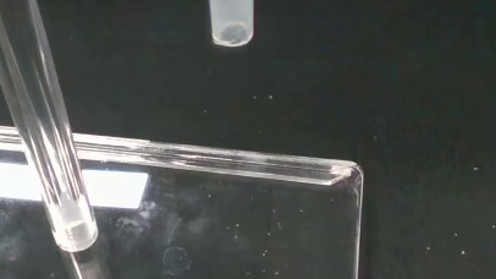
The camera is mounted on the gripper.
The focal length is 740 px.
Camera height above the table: 22.7cm
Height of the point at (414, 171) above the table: 0.0cm
